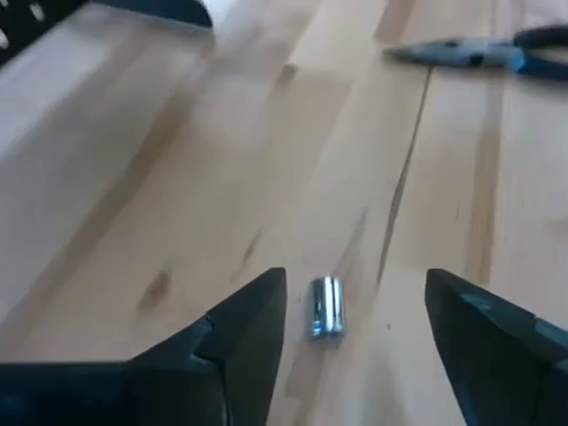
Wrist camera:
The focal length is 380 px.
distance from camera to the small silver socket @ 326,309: 0.144 meters
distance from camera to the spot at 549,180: 0.177 meters
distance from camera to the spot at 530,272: 0.150 meters
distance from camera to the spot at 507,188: 0.175 meters
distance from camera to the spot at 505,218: 0.166 meters
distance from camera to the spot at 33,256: 0.167 meters
